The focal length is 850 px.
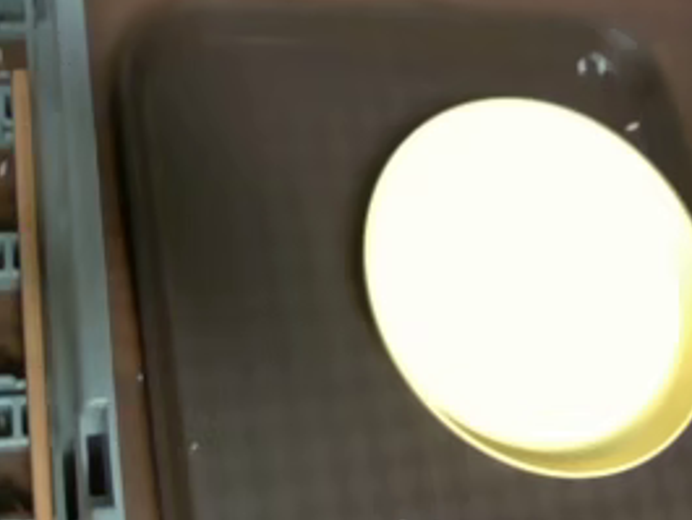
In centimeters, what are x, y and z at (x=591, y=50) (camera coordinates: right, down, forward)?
(13.2, -11.3, 48.9)

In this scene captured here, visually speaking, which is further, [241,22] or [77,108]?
[241,22]

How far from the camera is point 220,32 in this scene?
0.413 metres

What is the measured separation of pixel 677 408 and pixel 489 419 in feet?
0.314

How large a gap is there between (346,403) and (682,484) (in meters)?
0.172

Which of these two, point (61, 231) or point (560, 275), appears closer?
point (61, 231)

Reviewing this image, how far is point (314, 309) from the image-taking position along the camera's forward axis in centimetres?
37.8

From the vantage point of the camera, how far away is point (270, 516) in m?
0.337

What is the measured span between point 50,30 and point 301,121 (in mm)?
134

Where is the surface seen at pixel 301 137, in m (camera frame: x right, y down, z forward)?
(-0.022, -0.057, 0.408)

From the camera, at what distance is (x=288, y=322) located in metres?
0.371

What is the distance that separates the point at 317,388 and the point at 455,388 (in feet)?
0.214

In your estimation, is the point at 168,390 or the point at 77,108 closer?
the point at 77,108

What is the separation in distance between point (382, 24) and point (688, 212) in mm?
189

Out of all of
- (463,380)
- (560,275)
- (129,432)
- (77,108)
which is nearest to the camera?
(77,108)

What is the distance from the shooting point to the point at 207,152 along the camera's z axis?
388 mm

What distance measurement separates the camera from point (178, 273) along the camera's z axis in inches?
14.23

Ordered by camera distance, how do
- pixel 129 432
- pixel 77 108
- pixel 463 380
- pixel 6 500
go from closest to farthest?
pixel 77 108
pixel 6 500
pixel 129 432
pixel 463 380

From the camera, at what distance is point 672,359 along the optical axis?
0.431 metres

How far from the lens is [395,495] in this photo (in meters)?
0.359

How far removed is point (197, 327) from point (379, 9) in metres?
0.201

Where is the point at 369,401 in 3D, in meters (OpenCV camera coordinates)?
(0.009, 0.062, 0.371)

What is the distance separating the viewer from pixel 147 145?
37.8cm
